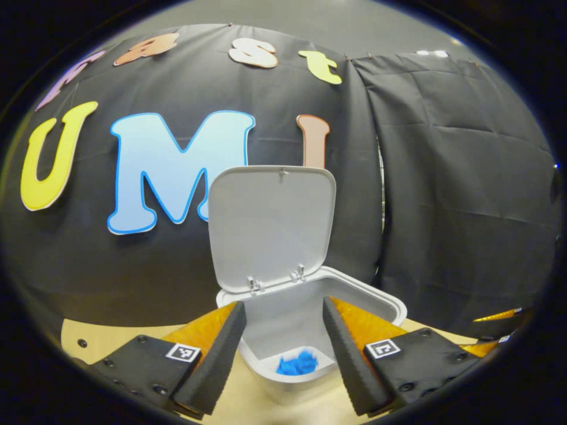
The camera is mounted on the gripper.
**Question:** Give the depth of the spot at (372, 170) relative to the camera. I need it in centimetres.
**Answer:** 63.7

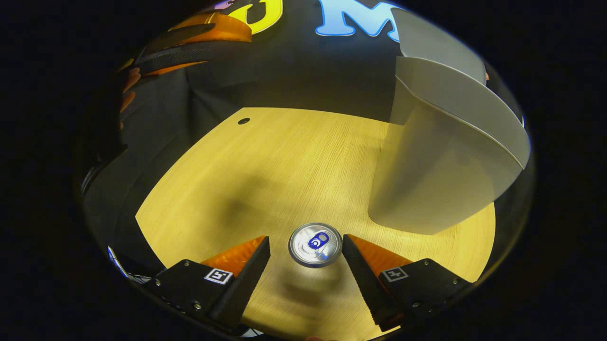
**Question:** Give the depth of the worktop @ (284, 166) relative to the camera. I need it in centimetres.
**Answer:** 34.0

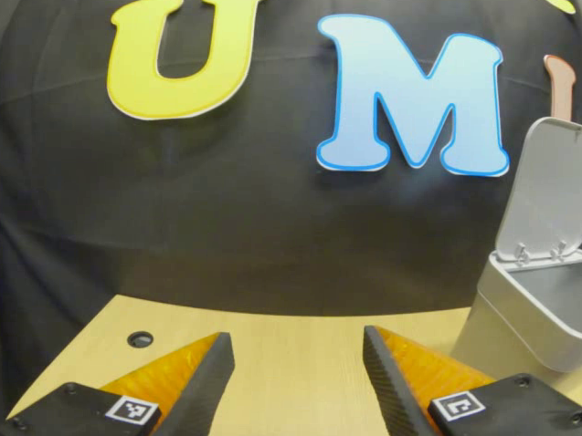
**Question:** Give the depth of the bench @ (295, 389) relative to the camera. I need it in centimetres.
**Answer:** 40.7

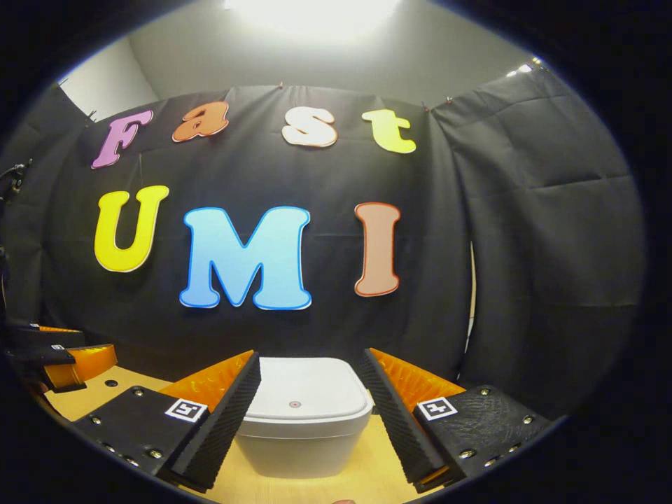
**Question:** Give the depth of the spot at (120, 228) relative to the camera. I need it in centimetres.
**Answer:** 42.0

